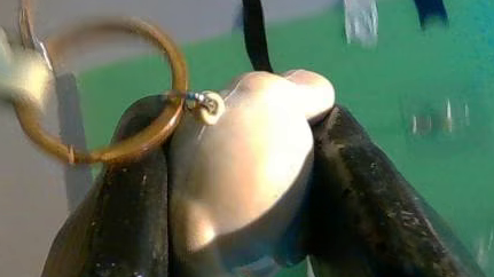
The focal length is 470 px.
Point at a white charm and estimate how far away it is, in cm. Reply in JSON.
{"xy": [242, 169], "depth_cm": 7.1}
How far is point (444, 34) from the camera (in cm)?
33.1
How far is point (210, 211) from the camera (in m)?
0.071
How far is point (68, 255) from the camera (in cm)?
6.2
